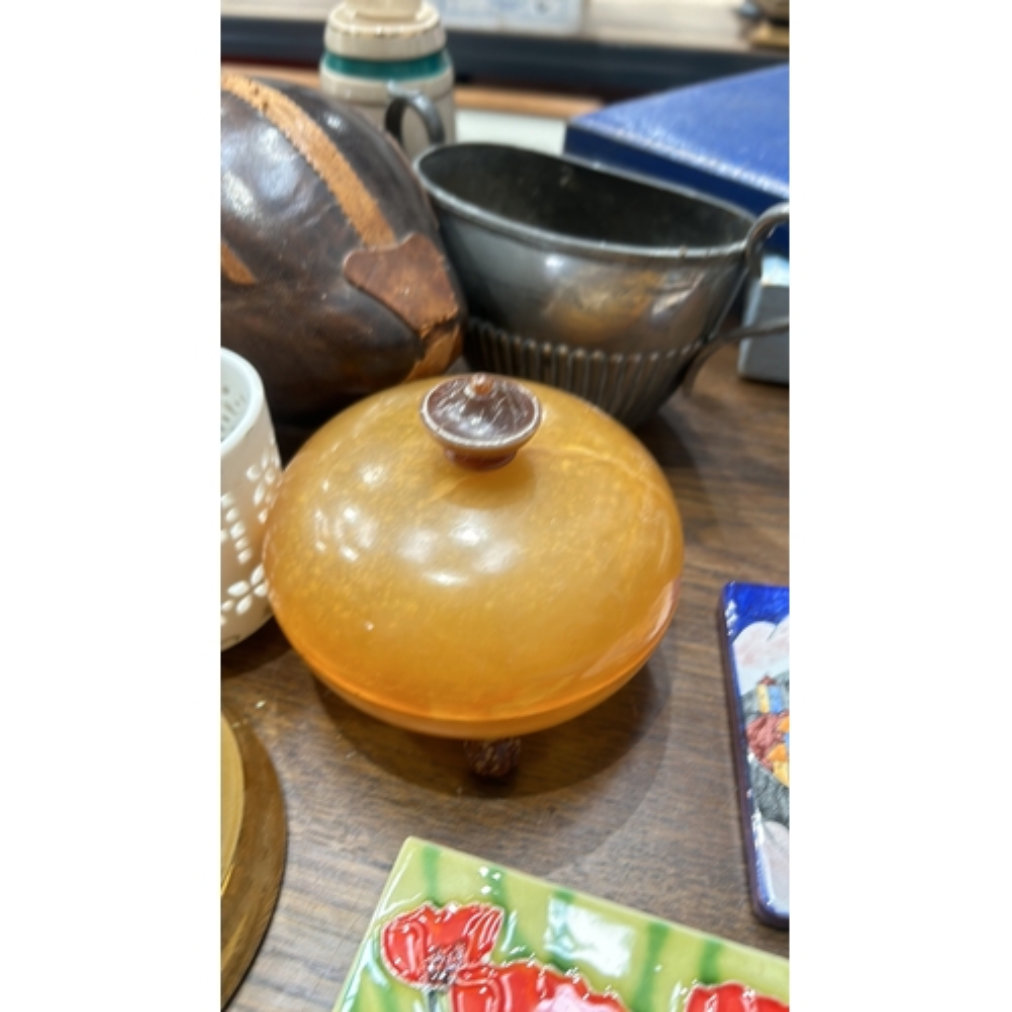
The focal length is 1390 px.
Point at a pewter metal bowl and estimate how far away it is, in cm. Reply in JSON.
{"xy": [592, 270], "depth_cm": 49.2}
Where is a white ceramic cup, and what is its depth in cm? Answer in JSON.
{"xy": [243, 496], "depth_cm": 44.1}
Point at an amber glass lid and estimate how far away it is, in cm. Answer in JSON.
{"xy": [474, 557], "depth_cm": 40.1}
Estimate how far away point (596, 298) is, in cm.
49.7
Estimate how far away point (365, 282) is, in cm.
48.0
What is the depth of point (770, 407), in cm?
59.1
